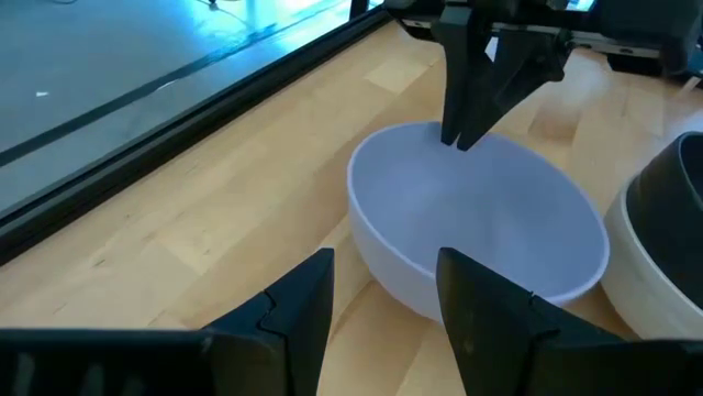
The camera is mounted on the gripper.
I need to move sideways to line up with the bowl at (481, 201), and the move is 8.7 cm right.
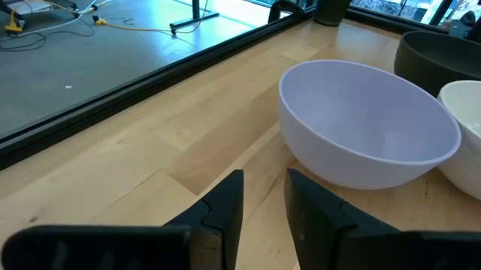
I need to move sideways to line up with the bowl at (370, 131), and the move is 13.3 cm right.
